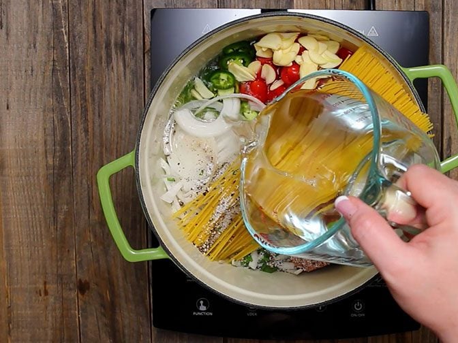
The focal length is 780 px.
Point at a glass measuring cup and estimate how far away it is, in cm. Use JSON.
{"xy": [326, 166], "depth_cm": 68.5}
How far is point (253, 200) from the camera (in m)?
0.709
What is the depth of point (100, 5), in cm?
80.0
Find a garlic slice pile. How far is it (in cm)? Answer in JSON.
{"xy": [290, 52], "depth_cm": 75.0}
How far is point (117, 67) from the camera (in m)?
0.800
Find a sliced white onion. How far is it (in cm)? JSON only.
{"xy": [234, 96], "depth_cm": 76.8}
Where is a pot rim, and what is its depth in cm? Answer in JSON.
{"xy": [146, 111], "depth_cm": 69.0}
